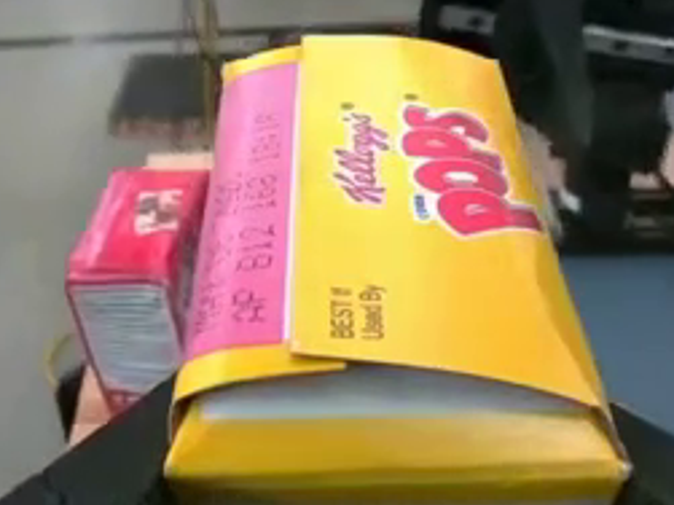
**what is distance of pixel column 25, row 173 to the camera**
around 235.4 centimetres

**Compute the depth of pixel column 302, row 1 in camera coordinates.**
around 298.6 centimetres

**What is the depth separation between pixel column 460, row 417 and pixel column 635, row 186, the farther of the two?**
around 73.7 centimetres

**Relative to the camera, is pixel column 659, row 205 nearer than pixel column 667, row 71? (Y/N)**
N

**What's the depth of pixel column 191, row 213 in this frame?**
around 33.7 centimetres

